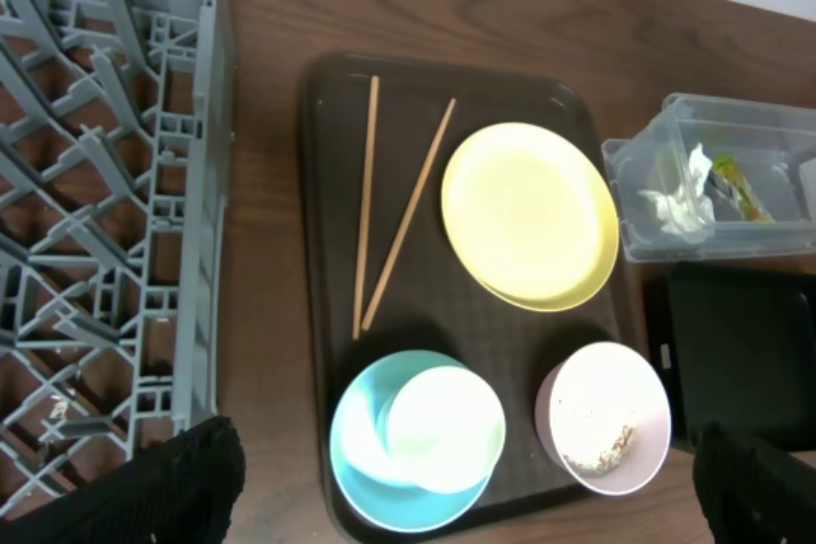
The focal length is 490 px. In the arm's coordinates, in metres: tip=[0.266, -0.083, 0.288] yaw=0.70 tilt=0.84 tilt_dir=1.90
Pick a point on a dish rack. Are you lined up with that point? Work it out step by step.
Dish rack: at (62, 423)
Spot straight below the gripper: (309, 433)
Error right in the picture ≈ -0.152 m
Error up in the picture ≈ 0.005 m
Picture right, in the arm's axes = (cos(yaw), sin(yaw)) = (cos(0.70), sin(0.70)) = (0.765, 0.644)
Picture up, in the arm's axes = (-sin(yaw), cos(yaw)) = (-0.644, 0.765)
Move = error right * picture right + error up * picture up = -0.152 * (0.765, 0.644) + 0.005 * (-0.644, 0.765) = (-0.119, -0.094) m
Target = tip + move = (0.266, -0.083) + (-0.119, -0.094) = (0.147, -0.177) m
Distance to move = sqrt((-0.119)^2 + (-0.094)^2) = 0.152 m
Lined up (within 0.02 m)? 0.152 >= 0.02, so no
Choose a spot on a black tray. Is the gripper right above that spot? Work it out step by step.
Black tray: at (442, 316)
Spot straight below the gripper: (309, 433)
Error right in the picture ≈ 0.099 m
Error up in the picture ≈ 0.097 m
Picture right, in the arm's axes = (cos(yaw), sin(yaw)) = (cos(0.70), sin(0.70)) = (0.765, 0.644)
Picture up, in the arm's axes = (-sin(yaw), cos(yaw)) = (-0.644, 0.765)
Move = error right * picture right + error up * picture up = 0.099 * (0.765, 0.644) + 0.097 * (-0.644, 0.765) = (0.013, 0.138) m
Target = tip + move = (0.266, -0.083) + (0.013, 0.138) = (0.279, 0.055) m
Distance to move = sqrt(0.013^2 + 0.138^2) = 0.139 m
Lined up (within 0.02 m)? 0.139 >= 0.02, so no
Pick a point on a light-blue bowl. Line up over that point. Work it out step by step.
Light-blue bowl: at (398, 506)
Spot straight below the gripper: (309, 433)
Error right in the picture ≈ 0.063 m
Error up in the picture ≈ -0.048 m
Picture right, in the arm's axes = (cos(yaw), sin(yaw)) = (cos(0.70), sin(0.70)) = (0.765, 0.644)
Picture up, in the arm's axes = (-sin(yaw), cos(yaw)) = (-0.644, 0.765)
Move = error right * picture right + error up * picture up = 0.063 * (0.765, 0.644) + (-0.048) * (-0.644, 0.765) = (0.079, 0.004) m
Target = tip + move = (0.266, -0.083) + (0.079, 0.004) = (0.345, -0.079) m
Distance to move = sqrt(0.079^2 + 0.004^2) = 0.079 m
Lined up before moving (within 0.02 m)? 0.079 >= 0.02, so no
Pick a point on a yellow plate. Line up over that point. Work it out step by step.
Yellow plate: at (526, 198)
Spot straight below the gripper: (309, 433)
Error right in the picture ≈ 0.181 m
Error up in the picture ≈ 0.221 m
Picture right, in the arm's axes = (cos(yaw), sin(yaw)) = (cos(0.70), sin(0.70)) = (0.765, 0.644)
Picture up, in the arm's axes = (-sin(yaw), cos(yaw)) = (-0.644, 0.765)
Move = error right * picture right + error up * picture up = 0.181 * (0.765, 0.644) + 0.221 * (-0.644, 0.765) = (-0.004, 0.286) m
Target = tip + move = (0.266, -0.083) + (-0.004, 0.286) = (0.262, 0.203) m
Distance to move = sqrt((-0.004)^2 + 0.286^2) = 0.286 m
Lined up before moving (within 0.02 m)? 0.286 >= 0.02, so no
